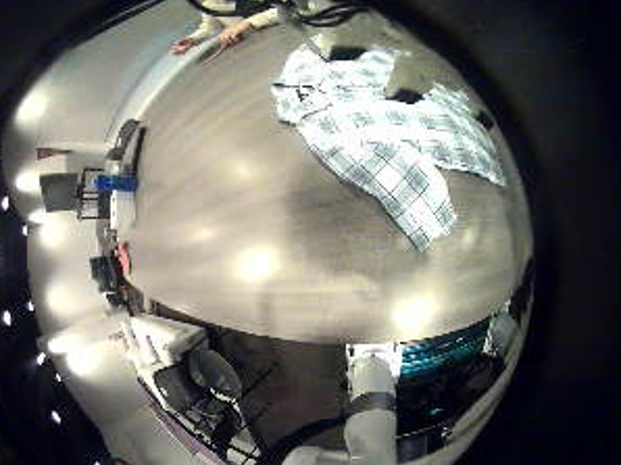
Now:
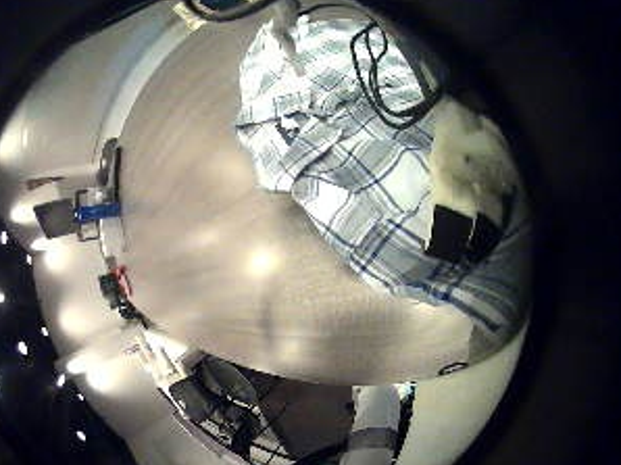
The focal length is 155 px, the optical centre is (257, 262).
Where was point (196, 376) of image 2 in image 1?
[183, 362]
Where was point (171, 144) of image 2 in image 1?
[209, 130]
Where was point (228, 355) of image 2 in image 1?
[233, 322]
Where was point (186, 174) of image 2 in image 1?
[222, 155]
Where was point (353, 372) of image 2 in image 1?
[351, 328]
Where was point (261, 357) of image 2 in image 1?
[268, 319]
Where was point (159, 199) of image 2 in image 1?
[187, 174]
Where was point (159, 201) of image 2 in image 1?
[187, 176]
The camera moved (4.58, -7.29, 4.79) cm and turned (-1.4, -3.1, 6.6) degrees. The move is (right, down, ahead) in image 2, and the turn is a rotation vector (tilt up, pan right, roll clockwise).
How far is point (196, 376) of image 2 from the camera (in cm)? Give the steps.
Same point in image 1: (183, 362)
Lens distortion: too large to triangulate
Depth ≈ 107.9 cm
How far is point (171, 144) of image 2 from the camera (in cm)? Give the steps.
Same point in image 1: (209, 130)
Lens distortion: too large to triangulate
Depth ≈ 27.4 cm
